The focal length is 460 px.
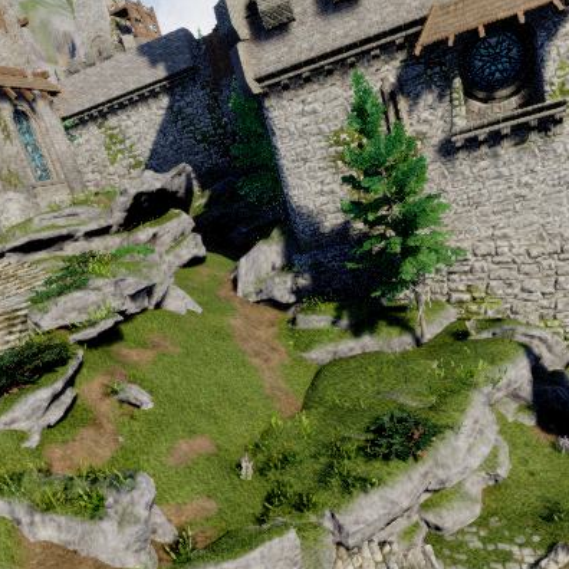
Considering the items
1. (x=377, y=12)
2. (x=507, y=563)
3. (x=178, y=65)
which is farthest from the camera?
(x=178, y=65)

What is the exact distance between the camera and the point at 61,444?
12.1m

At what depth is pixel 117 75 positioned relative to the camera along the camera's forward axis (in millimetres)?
36468

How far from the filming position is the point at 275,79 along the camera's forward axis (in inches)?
833

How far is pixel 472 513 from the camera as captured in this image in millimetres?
13772

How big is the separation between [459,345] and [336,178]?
9.33 metres

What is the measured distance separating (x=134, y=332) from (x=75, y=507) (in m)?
8.38

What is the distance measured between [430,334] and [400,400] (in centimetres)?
513

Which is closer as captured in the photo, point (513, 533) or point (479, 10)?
point (513, 533)

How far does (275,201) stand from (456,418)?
22.4 m

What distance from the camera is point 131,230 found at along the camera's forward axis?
2713 cm

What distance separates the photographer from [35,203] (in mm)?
24089

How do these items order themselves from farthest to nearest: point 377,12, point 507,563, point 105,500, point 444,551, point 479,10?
point 377,12 → point 479,10 → point 444,551 → point 507,563 → point 105,500

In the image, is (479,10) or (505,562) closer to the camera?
(505,562)

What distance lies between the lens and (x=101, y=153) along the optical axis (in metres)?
39.3

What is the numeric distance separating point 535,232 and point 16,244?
78.0ft

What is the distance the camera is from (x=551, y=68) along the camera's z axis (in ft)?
61.1

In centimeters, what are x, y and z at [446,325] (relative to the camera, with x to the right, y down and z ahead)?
(707, 188, 2034)

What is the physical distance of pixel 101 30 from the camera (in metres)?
59.5

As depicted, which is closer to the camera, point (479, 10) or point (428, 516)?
point (428, 516)

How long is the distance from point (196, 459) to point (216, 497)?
4.72 ft

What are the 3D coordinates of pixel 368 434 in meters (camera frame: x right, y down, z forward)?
(2.70, 4.89, 14.58)

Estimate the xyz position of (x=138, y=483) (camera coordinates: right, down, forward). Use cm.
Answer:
(-350, 479, 1057)
